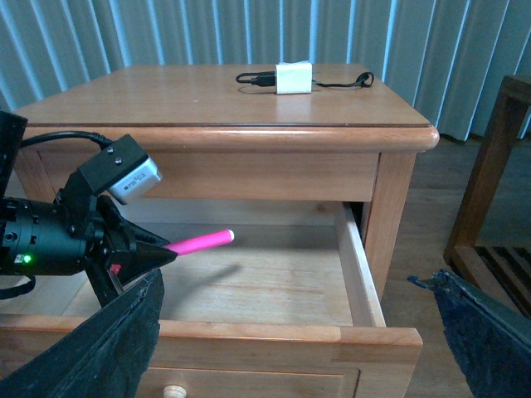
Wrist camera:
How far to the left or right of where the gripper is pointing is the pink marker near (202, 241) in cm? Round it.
8 cm to the left, roughly.
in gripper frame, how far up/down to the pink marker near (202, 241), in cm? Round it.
Shift 14 cm down.
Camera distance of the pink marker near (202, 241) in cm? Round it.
Somewhere near 35 cm.
